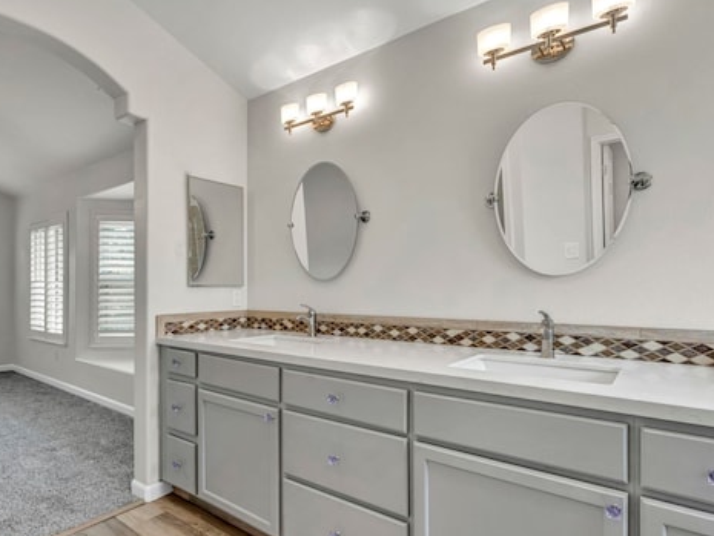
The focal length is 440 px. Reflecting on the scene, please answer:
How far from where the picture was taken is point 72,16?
2264 millimetres

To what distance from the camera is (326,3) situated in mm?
2276

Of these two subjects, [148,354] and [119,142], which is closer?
[148,354]

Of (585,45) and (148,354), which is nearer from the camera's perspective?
(585,45)

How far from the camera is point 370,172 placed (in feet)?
8.13

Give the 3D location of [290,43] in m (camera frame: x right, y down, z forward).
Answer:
(-0.38, -1.26, 2.57)

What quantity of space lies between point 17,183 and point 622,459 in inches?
266

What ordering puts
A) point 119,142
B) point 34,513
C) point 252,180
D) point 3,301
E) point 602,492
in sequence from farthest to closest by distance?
point 3,301, point 119,142, point 252,180, point 34,513, point 602,492

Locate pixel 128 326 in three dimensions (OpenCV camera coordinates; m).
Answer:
(-2.44, 0.63, 4.64)

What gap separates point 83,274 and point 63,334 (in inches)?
33.0

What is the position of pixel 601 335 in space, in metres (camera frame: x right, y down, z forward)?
(0.96, 0.27, 1.77)

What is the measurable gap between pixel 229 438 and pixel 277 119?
197 centimetres

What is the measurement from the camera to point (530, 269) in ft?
6.37

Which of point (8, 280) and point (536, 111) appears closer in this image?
point (536, 111)

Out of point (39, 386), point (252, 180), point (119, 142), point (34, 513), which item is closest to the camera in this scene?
point (34, 513)

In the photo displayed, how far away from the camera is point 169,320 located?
2.55 metres

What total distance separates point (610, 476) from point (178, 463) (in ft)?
6.94

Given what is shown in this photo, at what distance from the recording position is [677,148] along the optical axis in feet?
5.43

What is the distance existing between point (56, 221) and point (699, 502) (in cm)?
598

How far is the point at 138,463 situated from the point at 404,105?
2.49 metres

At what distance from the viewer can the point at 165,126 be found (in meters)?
2.57

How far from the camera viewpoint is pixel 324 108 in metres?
2.63

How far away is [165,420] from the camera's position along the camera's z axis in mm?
2470
